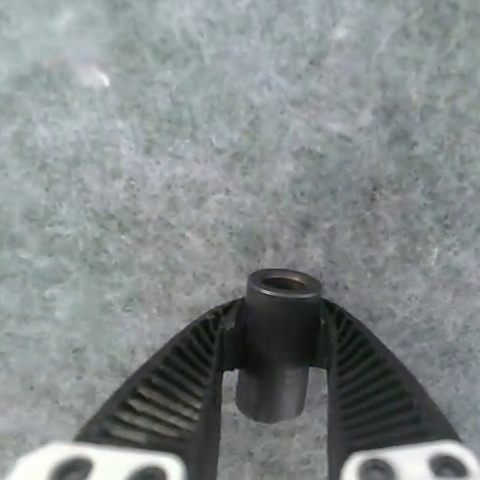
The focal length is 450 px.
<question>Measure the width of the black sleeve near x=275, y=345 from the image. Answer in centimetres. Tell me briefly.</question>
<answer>Roughly 1.9 cm.</answer>
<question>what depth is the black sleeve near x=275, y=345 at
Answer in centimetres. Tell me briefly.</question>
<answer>Maybe 10.6 cm.</answer>
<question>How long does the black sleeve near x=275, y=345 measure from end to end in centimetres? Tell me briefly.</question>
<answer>I'd put the black sleeve near x=275, y=345 at 3.7 cm.</answer>
